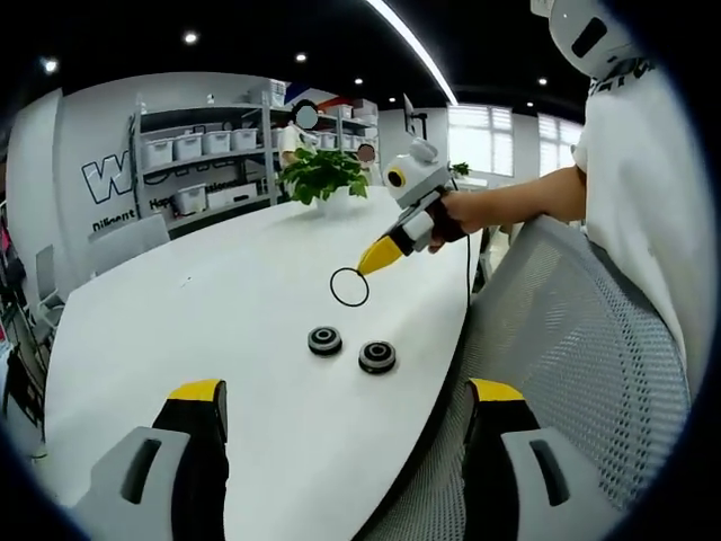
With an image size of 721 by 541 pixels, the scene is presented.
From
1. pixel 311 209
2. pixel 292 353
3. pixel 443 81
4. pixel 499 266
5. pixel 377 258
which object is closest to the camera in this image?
pixel 377 258

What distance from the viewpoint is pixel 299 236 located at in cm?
75.2

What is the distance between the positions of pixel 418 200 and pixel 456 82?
202.33 inches

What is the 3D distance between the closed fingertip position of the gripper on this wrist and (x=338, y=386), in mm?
145

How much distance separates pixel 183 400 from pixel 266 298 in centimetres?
35.6

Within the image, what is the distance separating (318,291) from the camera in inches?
16.89

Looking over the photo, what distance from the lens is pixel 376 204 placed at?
1.184 m

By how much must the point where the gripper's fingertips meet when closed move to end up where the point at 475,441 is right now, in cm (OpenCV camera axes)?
(4.1, 0.4, -5.1)

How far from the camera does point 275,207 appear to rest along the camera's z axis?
4.304ft

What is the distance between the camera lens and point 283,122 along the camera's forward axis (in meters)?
2.642

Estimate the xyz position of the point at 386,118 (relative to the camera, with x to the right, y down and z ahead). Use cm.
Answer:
(77.8, -387.2, 498.6)

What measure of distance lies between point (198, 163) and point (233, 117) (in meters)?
0.745

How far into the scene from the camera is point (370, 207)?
1.101m

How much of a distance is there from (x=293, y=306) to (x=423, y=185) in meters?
0.273

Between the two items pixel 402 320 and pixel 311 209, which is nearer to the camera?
pixel 402 320

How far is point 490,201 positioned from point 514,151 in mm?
5621

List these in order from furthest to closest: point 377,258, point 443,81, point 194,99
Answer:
point 443,81, point 194,99, point 377,258

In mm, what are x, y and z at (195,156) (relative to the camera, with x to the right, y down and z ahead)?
(-1458, -1084, 1617)

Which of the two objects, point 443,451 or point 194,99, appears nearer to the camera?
point 443,451

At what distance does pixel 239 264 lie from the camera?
1.863ft

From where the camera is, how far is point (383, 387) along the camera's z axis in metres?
0.239

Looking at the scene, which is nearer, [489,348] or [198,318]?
[489,348]

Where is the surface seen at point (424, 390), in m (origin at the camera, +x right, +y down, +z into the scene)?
(0.074, 0.125, 0.230)

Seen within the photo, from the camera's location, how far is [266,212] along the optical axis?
1.213 metres

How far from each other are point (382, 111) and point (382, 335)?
628.6 cm

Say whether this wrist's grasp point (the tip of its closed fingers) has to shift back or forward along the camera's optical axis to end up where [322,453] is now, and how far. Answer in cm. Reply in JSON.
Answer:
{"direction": "forward", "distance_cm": 5.4}

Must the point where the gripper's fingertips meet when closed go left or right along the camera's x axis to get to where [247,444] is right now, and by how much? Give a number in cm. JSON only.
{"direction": "left", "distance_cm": 10.8}
